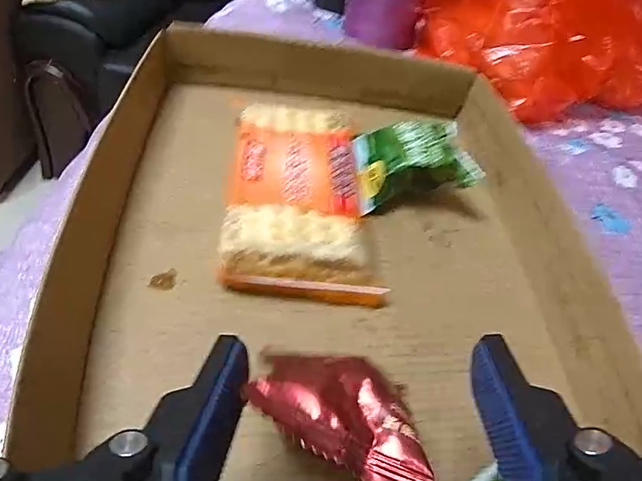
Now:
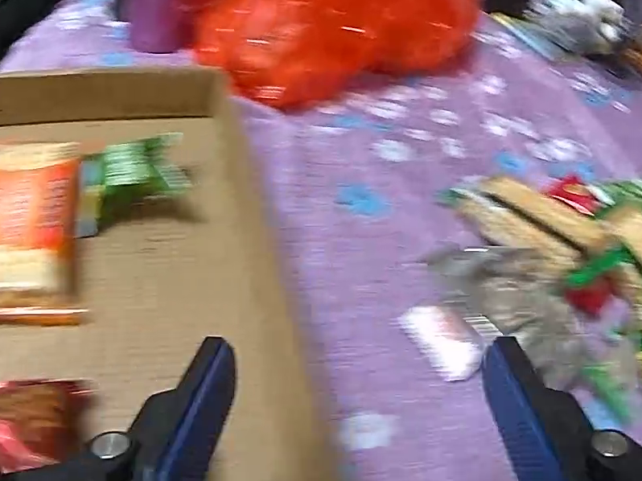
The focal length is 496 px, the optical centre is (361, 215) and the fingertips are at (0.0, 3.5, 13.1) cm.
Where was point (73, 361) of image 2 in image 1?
[375, 346]
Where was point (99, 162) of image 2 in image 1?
[373, 140]
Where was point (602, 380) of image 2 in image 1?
out of view
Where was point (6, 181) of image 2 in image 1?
[268, 140]
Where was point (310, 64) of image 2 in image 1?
[548, 85]
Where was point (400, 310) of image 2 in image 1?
out of view
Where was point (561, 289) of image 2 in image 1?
out of view
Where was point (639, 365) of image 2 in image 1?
out of view
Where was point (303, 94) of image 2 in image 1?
[539, 113]
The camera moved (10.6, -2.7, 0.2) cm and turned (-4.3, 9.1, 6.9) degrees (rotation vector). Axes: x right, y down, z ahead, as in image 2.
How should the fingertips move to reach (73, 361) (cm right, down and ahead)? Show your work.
Match in image 1: (375, 346)
Lens distortion: too large to triangulate
Depth ≈ 18.2 cm
Right of the camera ≈ -12.5 cm
Down from the camera ≈ 6.4 cm
Offset = (right, down, depth) - fingertips = (-12.5, 6.4, 18.2) - (0.0, 3.5, 13.1) = (-12.5, 2.9, 5.1) cm
Between the fingers? no
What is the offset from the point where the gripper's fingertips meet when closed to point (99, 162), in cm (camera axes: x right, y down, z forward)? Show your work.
Match in image 1: (373, 140)
Lens distortion: too large to triangulate
Depth ≈ 23.4 cm
Right of the camera ≈ -13.8 cm
Down from the camera ≈ -2.8 cm
Offset = (right, down, depth) - fingertips = (-13.8, -2.8, 23.4) - (0.0, 3.5, 13.1) = (-13.8, -6.3, 10.3) cm
Between the fingers? no
